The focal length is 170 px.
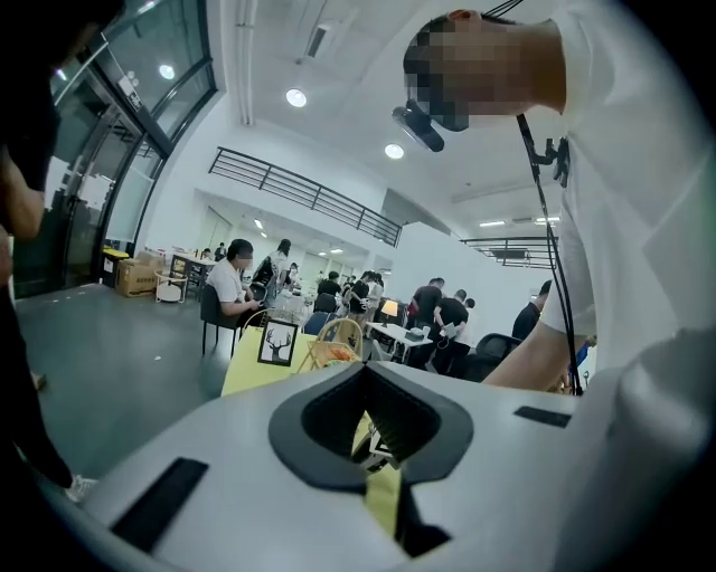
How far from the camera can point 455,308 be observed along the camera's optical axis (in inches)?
89.25

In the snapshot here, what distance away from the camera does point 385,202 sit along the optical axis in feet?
19.516

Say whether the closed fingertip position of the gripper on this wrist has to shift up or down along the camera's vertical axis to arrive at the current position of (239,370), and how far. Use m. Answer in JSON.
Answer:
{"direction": "down", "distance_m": 0.288}

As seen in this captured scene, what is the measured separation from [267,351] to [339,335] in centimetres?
33.9

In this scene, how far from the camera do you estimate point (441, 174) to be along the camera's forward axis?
4700mm

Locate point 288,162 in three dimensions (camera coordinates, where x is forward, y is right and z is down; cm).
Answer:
(370.3, -187.5, -317.0)

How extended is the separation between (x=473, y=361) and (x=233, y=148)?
19.005 feet

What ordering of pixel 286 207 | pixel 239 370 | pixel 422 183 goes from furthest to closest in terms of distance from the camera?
pixel 422 183 → pixel 286 207 → pixel 239 370

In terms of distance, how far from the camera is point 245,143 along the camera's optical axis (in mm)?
3071

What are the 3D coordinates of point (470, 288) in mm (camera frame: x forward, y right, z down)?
(3017, 2200, 117)

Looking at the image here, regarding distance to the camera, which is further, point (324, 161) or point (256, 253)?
point (256, 253)

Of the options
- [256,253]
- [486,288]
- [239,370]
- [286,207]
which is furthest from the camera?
[256,253]

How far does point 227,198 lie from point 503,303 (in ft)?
19.991

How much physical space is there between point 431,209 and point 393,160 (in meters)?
2.685

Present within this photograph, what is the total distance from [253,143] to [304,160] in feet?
4.753

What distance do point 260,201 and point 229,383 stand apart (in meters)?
4.222

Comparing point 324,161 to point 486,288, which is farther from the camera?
point 324,161

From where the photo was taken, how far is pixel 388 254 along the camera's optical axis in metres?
5.256

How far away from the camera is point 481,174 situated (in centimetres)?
402.1

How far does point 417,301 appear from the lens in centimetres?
308.7

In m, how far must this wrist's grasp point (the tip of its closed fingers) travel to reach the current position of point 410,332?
1.965

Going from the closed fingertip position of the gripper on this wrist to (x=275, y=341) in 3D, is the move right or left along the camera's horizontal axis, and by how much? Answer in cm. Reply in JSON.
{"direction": "left", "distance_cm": 38.0}

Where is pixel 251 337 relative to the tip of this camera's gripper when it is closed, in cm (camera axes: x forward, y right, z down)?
(70.3, -60.2, 24.9)

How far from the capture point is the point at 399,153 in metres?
3.748

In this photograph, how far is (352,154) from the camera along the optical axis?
4551 millimetres

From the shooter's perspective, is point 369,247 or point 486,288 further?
point 369,247

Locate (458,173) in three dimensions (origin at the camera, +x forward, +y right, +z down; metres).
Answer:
(4.396, 3.133, -3.488)
